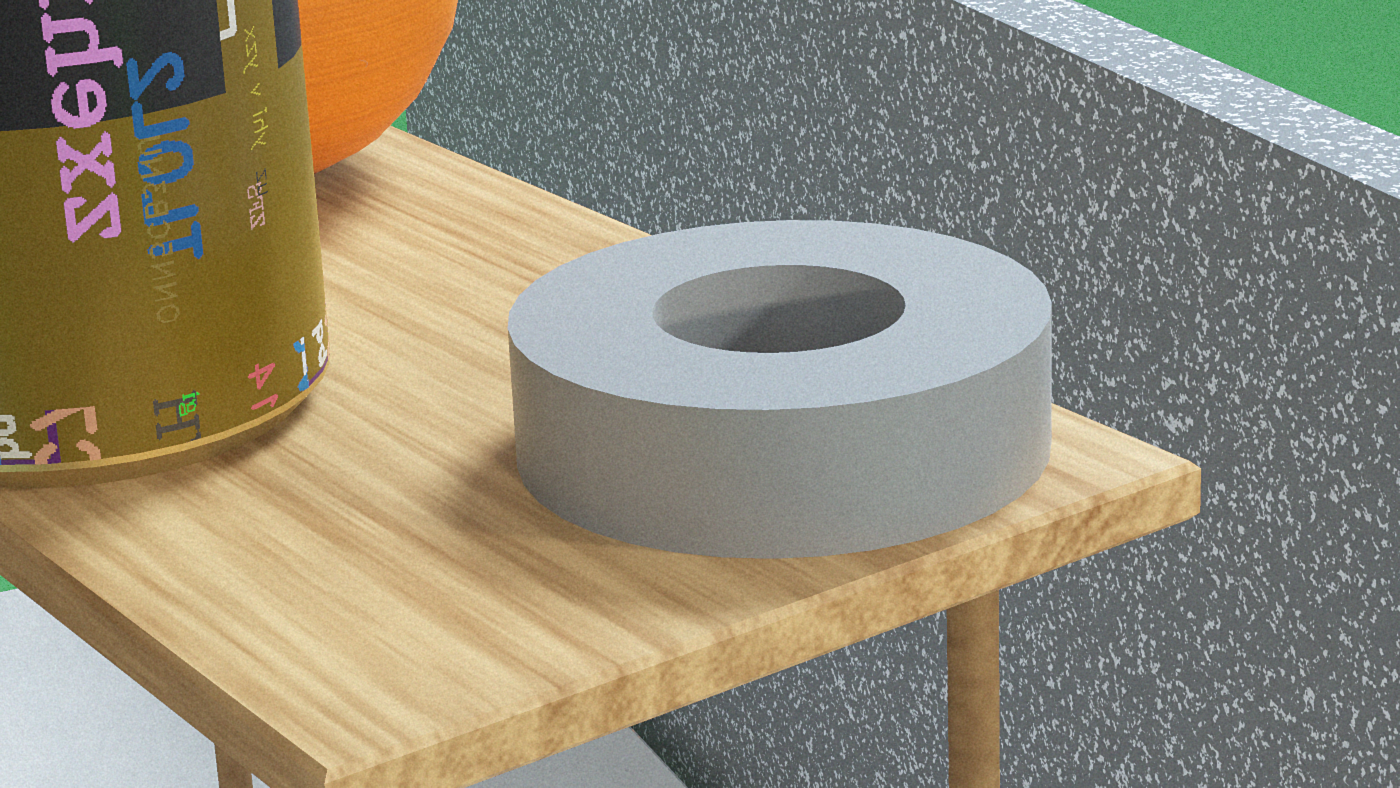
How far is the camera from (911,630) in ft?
2.294

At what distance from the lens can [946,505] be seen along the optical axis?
368 millimetres

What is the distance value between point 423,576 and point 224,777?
0.285 meters

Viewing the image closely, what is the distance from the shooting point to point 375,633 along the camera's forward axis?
350 millimetres

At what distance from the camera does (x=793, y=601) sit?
35.3cm

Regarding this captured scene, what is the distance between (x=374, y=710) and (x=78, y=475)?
0.076 m

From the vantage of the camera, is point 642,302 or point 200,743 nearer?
point 642,302

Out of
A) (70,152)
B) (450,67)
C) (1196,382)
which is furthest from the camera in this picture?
(450,67)

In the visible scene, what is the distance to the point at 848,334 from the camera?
40.4 centimetres

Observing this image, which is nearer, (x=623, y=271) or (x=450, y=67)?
(x=623, y=271)

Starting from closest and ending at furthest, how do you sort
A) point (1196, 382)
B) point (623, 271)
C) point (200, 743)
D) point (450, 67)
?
point (623, 271) < point (1196, 382) < point (200, 743) < point (450, 67)

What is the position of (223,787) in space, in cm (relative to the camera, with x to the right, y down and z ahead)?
(-9.8, 8.1, 63.6)

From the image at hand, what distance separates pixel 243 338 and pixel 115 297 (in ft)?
0.064

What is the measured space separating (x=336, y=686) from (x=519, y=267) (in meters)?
0.137

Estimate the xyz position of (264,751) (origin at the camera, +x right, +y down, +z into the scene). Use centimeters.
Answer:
(-4.7, 3.8, 33.1)

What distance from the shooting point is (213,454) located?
399mm

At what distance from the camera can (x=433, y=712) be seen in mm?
331

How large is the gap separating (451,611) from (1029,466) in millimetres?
75

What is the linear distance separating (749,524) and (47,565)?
3.36 inches

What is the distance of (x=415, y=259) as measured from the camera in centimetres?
47.0

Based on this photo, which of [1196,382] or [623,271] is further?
[1196,382]

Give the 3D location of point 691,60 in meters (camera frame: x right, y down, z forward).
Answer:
(-0.002, -0.082, 0.755)

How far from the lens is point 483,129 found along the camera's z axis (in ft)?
2.985
